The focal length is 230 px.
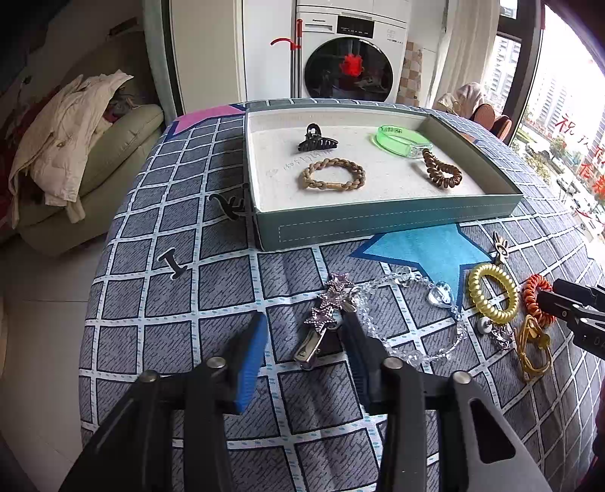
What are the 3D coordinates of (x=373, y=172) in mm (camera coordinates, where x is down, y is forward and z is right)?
(-88, 218, 69)

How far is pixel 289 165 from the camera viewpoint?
220mm

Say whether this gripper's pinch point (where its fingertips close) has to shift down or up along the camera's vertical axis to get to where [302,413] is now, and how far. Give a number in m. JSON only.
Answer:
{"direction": "down", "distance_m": 0.043}

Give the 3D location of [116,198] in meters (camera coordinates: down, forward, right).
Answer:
(-0.233, 0.662, -0.729)

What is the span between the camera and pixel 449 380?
64mm

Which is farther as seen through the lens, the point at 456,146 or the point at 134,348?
the point at 456,146

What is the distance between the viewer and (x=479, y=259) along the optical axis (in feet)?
0.529

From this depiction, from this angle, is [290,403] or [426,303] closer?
[290,403]

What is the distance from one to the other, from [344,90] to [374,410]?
1387 millimetres

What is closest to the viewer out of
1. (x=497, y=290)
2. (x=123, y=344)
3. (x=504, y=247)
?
(x=123, y=344)

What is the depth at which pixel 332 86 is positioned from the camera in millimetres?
1006

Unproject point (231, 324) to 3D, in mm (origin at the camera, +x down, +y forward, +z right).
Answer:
(38, 130, -43)

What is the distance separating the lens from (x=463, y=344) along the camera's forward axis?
12.0cm

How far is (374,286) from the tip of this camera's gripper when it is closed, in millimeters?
50

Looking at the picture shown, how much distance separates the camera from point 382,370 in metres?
0.073

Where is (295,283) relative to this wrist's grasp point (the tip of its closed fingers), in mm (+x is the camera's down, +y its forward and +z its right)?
(-20, 14, -5)

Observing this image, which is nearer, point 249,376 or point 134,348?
point 249,376

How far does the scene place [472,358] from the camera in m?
0.113

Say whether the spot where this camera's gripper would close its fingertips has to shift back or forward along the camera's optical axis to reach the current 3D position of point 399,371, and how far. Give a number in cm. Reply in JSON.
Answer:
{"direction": "back", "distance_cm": 6.1}

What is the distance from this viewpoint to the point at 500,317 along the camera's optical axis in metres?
0.123

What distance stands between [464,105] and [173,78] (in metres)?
1.317

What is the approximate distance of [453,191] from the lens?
21.2 centimetres

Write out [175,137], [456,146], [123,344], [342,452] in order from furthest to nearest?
[175,137]
[456,146]
[123,344]
[342,452]

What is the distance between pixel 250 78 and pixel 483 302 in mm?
1360

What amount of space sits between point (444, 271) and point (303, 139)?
216 mm

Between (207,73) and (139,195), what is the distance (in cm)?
85.3

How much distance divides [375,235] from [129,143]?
0.821m
